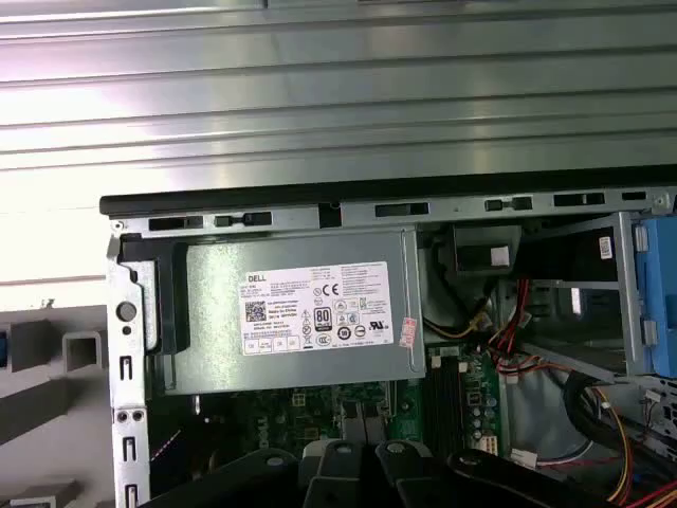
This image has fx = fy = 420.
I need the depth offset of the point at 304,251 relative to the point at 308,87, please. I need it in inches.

-6.5

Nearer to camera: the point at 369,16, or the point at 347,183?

point at 347,183

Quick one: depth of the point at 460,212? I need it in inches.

8.3

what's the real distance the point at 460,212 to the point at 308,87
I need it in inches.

9.2

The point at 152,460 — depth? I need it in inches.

8.0

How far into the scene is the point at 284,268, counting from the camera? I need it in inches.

8.5

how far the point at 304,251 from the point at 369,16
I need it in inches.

11.1

